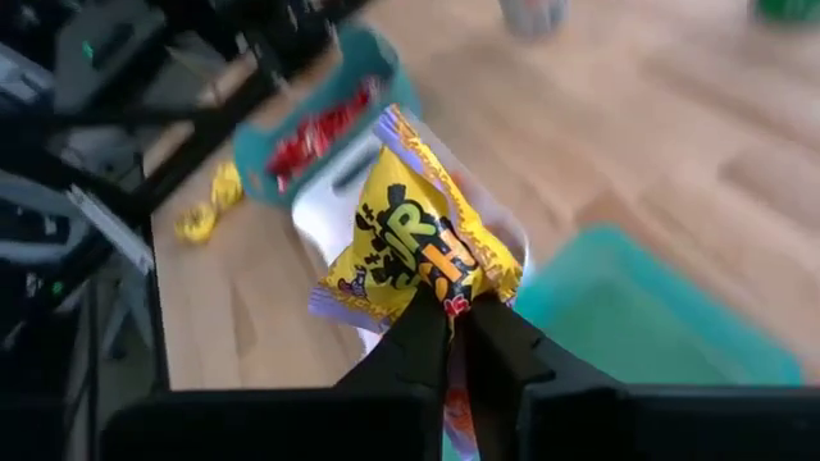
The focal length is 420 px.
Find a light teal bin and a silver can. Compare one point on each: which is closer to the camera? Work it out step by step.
Light teal bin: pixel (368, 53), depth ≈ 47.2 cm
Silver can: pixel (528, 23), depth ≈ 41.1 cm
Depths: 41.1 < 47.2
Closer to the camera: silver can
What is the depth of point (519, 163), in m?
0.375
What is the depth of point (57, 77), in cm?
106.4
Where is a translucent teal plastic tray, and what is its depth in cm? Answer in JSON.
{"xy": [607, 300], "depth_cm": 29.2}
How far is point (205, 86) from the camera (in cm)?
77.2
